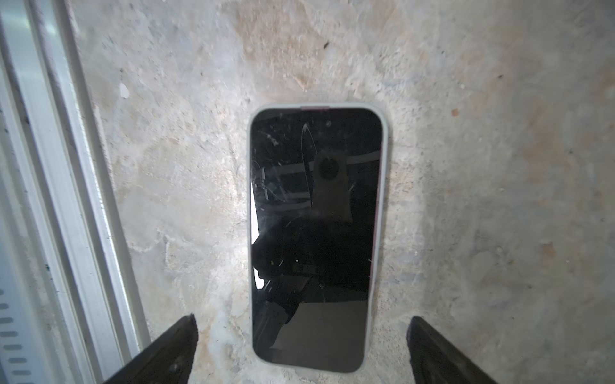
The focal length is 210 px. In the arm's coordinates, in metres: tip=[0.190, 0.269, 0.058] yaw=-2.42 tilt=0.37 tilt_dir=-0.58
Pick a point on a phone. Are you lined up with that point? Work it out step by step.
Phone: pixel (317, 147)
Going straight down, the gripper lands at: (299, 289)
Error right in the image ≈ 0.010 m
Error up in the image ≈ 0.076 m
Image right, in the arm's axes = (cos(yaw), sin(yaw)) = (cos(-2.42), sin(-2.42)) = (-0.751, -0.661)
Image up, in the arm's axes = (-sin(yaw), cos(yaw)) = (0.661, -0.751)
Move = error right * image right + error up * image up = 0.010 * (-0.751, -0.661) + 0.076 * (0.661, -0.751) = (0.043, -0.064) m
Goal = tip + move = (0.190, 0.269) + (0.043, -0.064) = (0.233, 0.205) m
Length of the move = sqrt(0.043^2 + (-0.064)^2) = 0.077 m
Lined up (within 0.02 m)? 0.077 >= 0.02, so no
